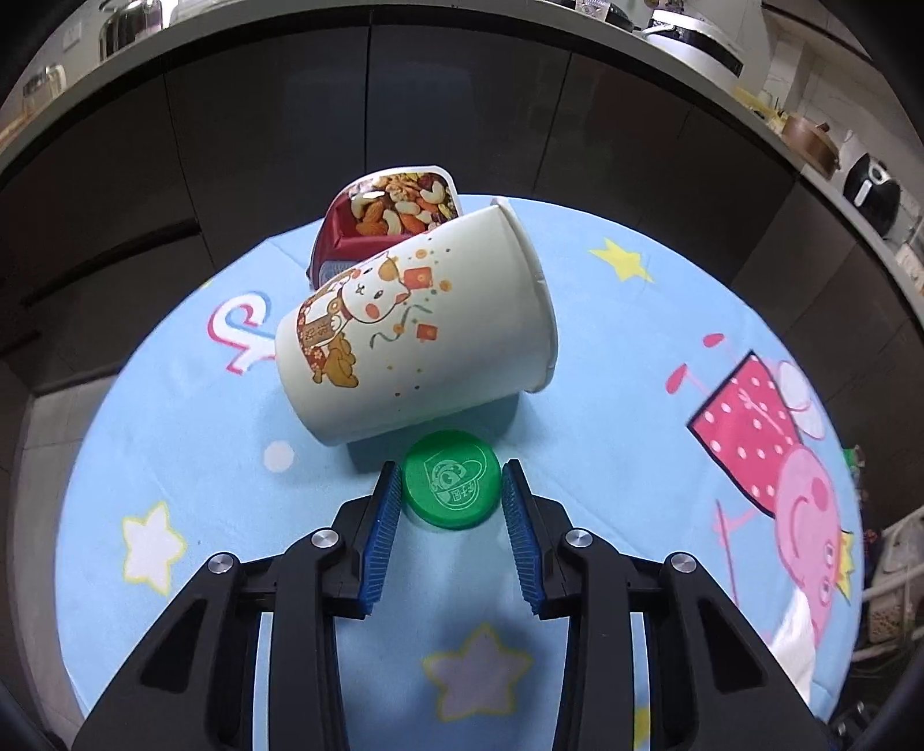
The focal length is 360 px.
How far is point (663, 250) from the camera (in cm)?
25.2
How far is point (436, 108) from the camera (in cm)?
45.4
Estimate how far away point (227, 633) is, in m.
0.048
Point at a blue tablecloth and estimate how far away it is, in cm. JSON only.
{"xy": [174, 439], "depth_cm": 12.1}
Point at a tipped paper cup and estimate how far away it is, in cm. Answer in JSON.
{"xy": [416, 324], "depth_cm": 9.2}
